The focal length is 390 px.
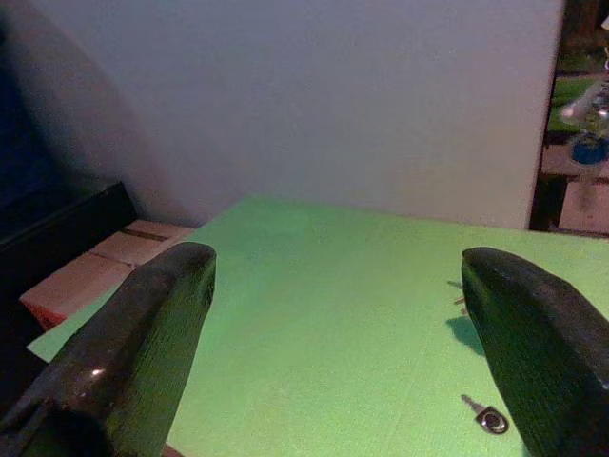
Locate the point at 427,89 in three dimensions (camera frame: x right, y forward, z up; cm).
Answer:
(15.9, 50.4, 18.4)

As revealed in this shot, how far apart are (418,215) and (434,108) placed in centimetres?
17.1

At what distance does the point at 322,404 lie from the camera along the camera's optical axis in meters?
0.357

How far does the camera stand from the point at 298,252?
57.5cm

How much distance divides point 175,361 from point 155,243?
802 millimetres

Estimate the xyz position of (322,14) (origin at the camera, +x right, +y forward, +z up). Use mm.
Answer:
(20, 508, 286)

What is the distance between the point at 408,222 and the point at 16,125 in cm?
89.6

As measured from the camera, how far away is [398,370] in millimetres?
375

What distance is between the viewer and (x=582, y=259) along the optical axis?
0.478m

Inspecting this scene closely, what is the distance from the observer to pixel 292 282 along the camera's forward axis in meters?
0.518

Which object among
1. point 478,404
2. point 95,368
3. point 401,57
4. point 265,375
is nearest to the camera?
point 95,368

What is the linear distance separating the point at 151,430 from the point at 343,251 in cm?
49.9

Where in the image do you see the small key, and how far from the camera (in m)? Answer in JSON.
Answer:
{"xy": [485, 417], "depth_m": 0.318}

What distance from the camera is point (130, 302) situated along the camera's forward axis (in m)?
0.067

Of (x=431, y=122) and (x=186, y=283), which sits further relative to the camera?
(x=431, y=122)

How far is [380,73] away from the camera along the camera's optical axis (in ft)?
1.701

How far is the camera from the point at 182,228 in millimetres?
858

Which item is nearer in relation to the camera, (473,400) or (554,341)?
(554,341)
